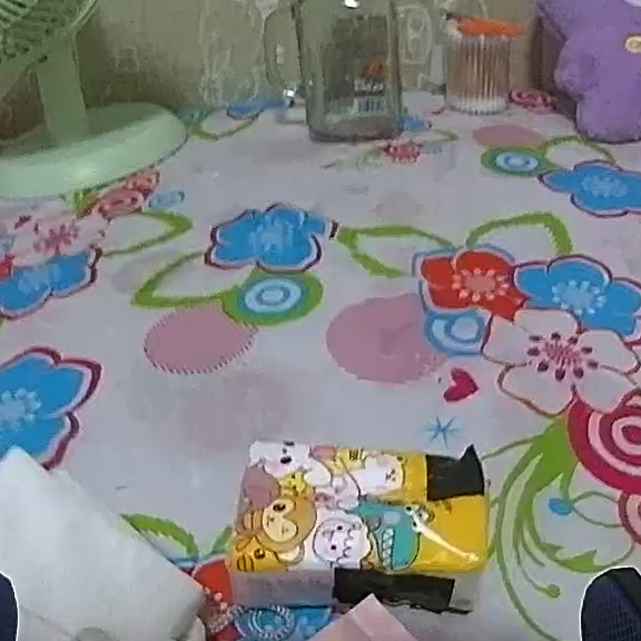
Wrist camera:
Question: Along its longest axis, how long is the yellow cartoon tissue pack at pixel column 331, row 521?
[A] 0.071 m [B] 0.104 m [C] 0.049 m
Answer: A

